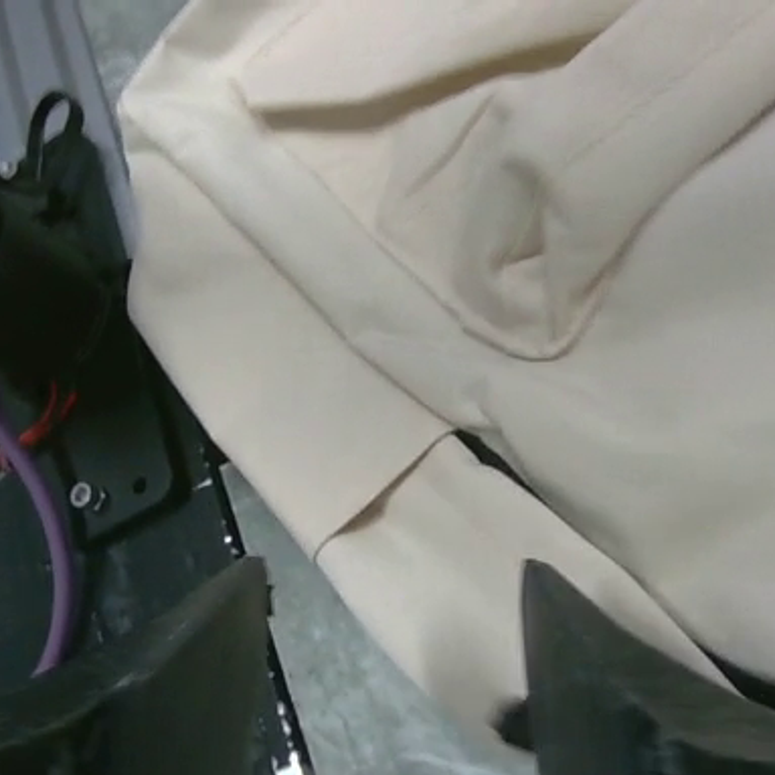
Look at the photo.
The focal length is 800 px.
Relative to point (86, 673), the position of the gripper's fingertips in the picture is higher.
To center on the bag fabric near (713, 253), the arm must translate right.
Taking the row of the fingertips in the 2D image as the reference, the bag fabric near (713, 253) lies above it.
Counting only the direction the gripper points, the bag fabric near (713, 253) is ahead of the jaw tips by 0.10m.
